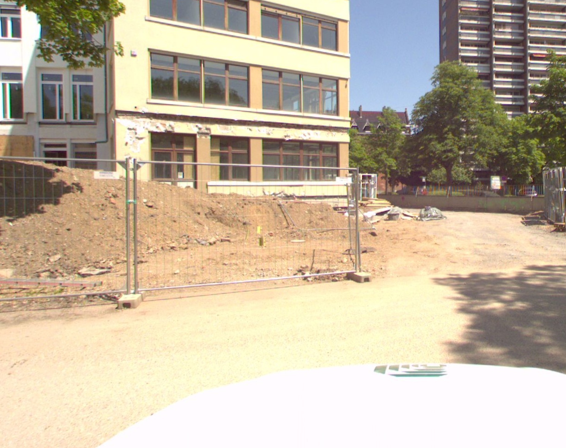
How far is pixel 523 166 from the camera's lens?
159 ft

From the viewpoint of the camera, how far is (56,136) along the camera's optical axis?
31042 mm

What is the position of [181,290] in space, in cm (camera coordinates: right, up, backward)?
(-146, -101, -783)

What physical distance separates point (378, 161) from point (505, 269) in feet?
138

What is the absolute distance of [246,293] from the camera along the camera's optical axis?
24.2 ft

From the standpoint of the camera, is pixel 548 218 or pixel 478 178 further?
pixel 478 178

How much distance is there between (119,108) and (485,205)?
2277 centimetres

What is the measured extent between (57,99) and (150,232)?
21973mm

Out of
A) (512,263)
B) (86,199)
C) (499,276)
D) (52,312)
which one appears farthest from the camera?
(86,199)

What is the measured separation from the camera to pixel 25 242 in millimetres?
11170

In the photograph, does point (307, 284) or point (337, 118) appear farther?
point (337, 118)

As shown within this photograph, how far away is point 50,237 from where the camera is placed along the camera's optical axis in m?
11.4

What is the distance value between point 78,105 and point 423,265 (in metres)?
27.5

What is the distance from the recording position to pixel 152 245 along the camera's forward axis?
40.3 ft

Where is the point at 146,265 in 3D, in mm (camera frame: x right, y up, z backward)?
(-2650, -818, -10532)

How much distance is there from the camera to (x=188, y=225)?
49.6 feet

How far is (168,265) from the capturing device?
10.3 metres

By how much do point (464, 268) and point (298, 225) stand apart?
848 centimetres

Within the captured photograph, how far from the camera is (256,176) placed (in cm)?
2756

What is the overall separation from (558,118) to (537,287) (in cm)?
2387

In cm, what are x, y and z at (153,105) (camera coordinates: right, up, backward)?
(-626, 609, -2532)

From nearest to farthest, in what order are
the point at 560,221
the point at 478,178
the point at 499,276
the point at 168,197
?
the point at 499,276 → the point at 168,197 → the point at 560,221 → the point at 478,178

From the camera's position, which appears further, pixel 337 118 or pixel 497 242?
pixel 337 118
